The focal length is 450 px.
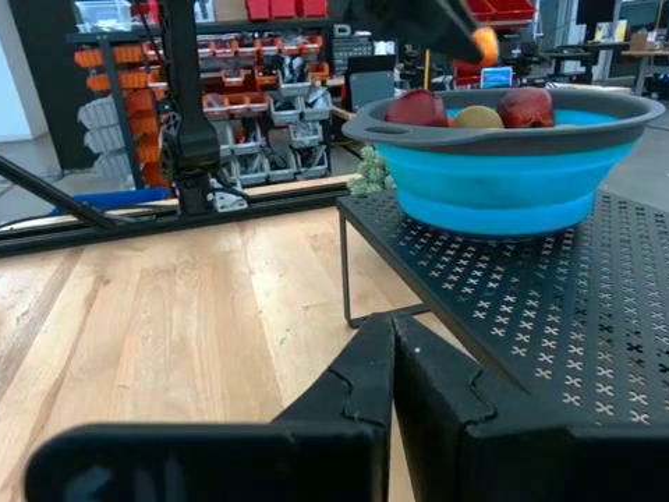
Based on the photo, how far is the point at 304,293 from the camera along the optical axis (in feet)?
1.751

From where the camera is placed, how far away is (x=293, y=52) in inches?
87.17

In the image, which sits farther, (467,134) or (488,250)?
(488,250)

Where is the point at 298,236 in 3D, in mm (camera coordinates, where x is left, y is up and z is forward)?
(54, 22, 690)

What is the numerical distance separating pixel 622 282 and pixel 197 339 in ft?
1.236

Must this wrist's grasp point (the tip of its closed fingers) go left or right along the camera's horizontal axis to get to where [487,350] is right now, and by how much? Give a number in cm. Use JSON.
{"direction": "right", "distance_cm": 5.8}

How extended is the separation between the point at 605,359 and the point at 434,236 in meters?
0.150

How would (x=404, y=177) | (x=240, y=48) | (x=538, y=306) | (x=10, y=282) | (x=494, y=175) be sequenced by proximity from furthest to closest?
(x=240, y=48), (x=10, y=282), (x=404, y=177), (x=494, y=175), (x=538, y=306)

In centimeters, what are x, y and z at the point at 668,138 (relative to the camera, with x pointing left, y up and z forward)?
(-337.7, 113.4, 445.5)

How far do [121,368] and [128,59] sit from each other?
8.050ft

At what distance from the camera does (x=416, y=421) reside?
0.080 meters

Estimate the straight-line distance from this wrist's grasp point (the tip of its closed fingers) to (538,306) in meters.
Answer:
0.157

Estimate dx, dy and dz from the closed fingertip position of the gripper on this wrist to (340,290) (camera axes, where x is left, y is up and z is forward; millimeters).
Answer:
(5, -28, 422)

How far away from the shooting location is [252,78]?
2.269 m

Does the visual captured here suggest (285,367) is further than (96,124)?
No

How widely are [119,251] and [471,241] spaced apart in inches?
22.17

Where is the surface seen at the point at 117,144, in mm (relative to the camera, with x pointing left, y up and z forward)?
(1245, 613, 2607)

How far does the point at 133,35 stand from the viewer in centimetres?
237.6

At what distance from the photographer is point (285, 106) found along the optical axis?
232.0cm

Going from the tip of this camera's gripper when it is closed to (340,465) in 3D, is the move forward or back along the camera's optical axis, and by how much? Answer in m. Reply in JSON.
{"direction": "back", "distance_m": 0.074}

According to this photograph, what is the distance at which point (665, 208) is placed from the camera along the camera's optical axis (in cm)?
283.9

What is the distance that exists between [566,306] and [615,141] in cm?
9.9

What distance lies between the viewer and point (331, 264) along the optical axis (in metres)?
0.599

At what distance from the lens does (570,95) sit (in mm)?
366

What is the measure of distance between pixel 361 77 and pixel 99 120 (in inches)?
58.59

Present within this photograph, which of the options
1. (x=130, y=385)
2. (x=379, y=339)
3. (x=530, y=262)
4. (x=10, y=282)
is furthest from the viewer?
(x=10, y=282)

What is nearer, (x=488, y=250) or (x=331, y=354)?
(x=488, y=250)
